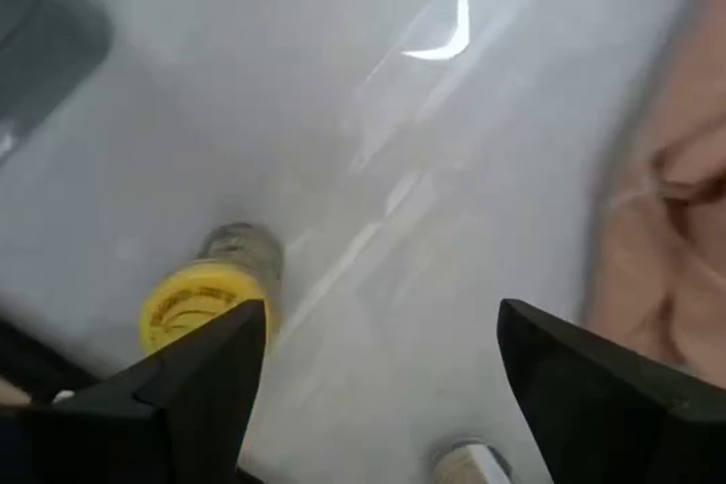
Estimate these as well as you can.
(1) Is the yellow-lidded jar near x=196, y=303 on the gripper's right or left side?
Solution: left
(2) fingertips to the yellow-lidded jar near x=196, y=303, forward component along the gripper's axis only?
Solution: 1.9 in
